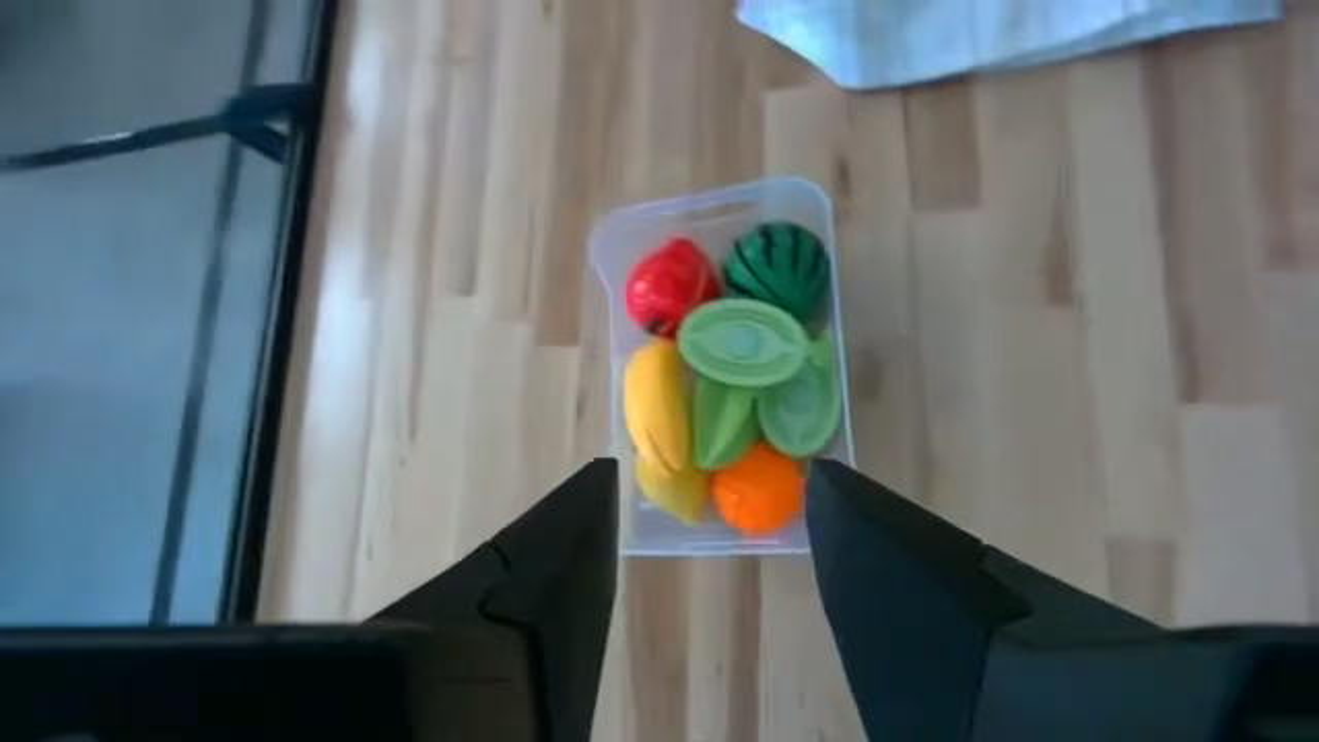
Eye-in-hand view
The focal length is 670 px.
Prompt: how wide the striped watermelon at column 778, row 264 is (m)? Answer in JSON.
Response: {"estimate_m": 0.060}

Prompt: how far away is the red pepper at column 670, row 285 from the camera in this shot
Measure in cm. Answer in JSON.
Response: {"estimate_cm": 40.3}

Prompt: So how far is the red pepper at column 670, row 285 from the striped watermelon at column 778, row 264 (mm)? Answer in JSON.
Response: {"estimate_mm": 67}

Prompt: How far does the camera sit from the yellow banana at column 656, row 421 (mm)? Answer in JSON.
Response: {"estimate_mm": 381}

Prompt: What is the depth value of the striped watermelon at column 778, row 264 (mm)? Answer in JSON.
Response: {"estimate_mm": 371}

